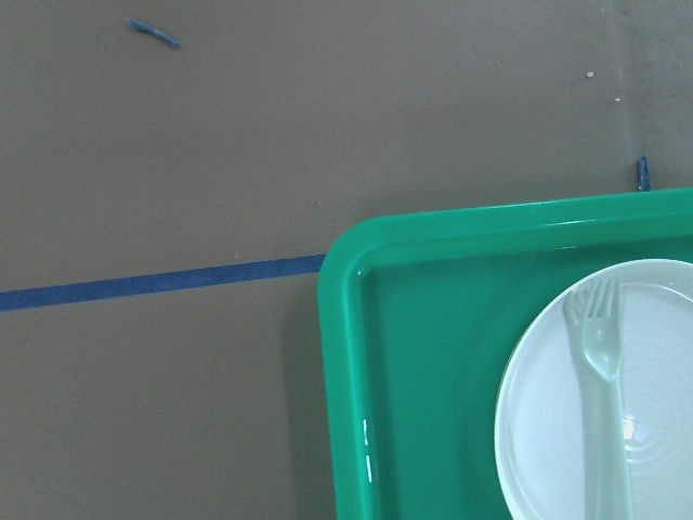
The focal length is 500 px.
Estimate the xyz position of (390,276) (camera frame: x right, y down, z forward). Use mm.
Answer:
(24, 8, 273)

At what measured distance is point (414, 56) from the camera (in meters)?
0.29

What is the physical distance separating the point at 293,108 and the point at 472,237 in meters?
0.12

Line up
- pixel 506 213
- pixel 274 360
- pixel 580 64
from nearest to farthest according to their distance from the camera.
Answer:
pixel 506 213 → pixel 274 360 → pixel 580 64

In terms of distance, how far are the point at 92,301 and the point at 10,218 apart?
6.1 cm

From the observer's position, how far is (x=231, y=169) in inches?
10.92

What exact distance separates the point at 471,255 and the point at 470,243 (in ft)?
0.05

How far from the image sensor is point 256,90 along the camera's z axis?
0.28 meters

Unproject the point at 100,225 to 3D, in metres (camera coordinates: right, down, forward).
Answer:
(-0.132, -0.019, 0.269)

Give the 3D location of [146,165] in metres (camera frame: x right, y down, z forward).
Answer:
(-0.108, -0.053, 0.273)

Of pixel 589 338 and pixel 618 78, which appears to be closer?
pixel 589 338

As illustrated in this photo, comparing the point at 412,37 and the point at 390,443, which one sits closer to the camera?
the point at 390,443

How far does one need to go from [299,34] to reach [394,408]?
0.21 meters

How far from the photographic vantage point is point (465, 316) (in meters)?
0.28

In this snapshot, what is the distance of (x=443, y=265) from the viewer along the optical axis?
276 mm

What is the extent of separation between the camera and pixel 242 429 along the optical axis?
0.896 ft

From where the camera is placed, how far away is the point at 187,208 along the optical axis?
27.4 cm

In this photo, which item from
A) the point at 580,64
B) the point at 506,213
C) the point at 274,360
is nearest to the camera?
the point at 506,213

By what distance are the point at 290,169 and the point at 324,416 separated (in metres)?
0.14

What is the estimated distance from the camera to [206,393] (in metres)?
0.27

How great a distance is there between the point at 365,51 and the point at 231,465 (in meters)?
0.24

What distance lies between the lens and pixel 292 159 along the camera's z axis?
0.28 meters
